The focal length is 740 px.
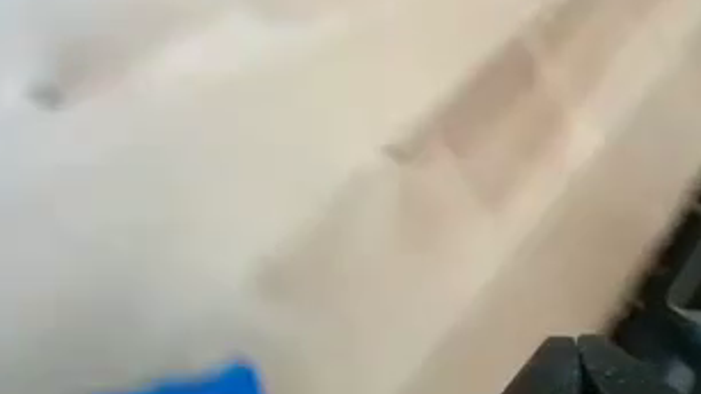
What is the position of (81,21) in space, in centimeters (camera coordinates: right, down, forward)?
(-5.0, -3.3, 15.5)

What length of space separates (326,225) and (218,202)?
2.7cm

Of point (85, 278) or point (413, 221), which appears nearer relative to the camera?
point (85, 278)

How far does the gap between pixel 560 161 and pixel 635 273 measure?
0.185 ft

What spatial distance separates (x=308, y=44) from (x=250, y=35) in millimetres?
15

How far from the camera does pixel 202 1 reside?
0.554 ft

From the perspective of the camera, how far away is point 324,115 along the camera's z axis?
18.4 centimetres

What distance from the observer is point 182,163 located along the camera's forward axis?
164mm

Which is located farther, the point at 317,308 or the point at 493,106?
the point at 493,106

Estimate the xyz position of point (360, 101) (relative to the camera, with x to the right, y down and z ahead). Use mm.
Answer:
(3, -24, 191)

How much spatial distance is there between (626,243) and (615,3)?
0.281 feet

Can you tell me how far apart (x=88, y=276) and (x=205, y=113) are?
41 millimetres

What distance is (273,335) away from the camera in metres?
0.172

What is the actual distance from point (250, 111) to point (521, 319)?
0.102 m

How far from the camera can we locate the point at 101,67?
156 millimetres

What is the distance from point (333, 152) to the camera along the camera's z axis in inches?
7.27

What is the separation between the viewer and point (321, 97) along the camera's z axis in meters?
0.184

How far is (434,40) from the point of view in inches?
8.07

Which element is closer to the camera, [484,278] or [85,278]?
[85,278]

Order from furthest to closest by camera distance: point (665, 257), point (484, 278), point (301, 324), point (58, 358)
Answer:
point (665, 257)
point (484, 278)
point (301, 324)
point (58, 358)

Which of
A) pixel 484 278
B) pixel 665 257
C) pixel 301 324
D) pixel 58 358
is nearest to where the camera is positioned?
pixel 58 358

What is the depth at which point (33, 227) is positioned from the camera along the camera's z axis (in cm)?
14.8

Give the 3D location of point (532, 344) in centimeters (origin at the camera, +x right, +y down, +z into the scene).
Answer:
(5.6, 4.5, 22.0)
